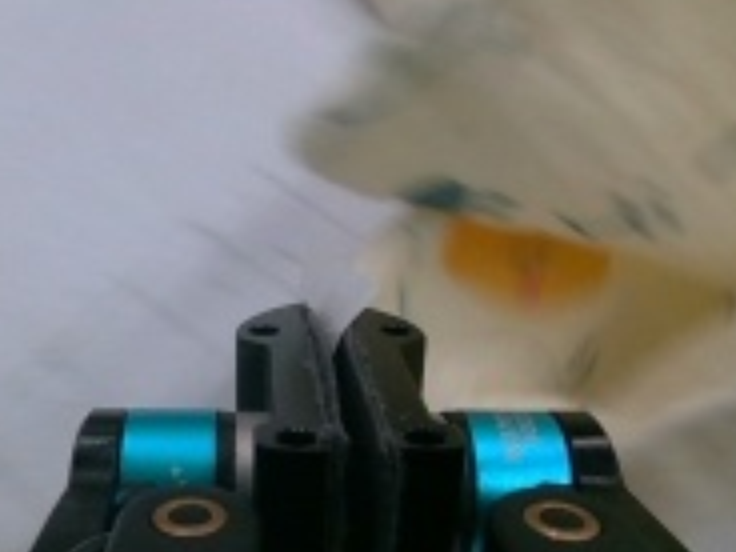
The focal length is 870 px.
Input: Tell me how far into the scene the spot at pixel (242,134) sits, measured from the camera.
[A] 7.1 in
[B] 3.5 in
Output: [A] 7.1 in
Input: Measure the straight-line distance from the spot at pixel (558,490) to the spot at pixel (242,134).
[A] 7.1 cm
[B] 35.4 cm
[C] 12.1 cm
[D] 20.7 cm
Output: [C] 12.1 cm
